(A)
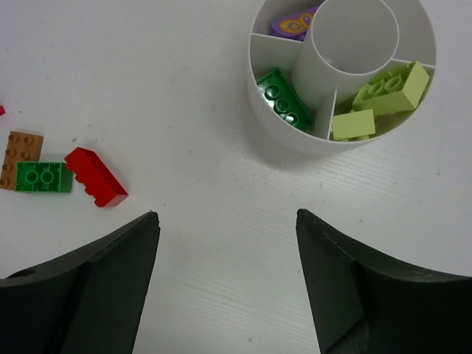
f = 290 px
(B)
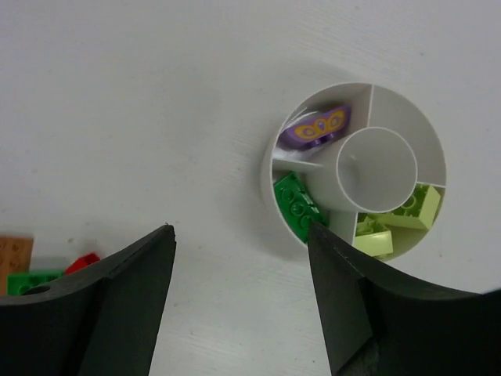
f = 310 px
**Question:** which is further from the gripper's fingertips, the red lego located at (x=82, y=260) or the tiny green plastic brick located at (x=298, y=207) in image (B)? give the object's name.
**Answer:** The red lego

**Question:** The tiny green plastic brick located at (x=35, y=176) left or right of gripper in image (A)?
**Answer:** Left

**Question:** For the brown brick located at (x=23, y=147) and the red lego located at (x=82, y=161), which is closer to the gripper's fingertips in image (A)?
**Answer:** The red lego

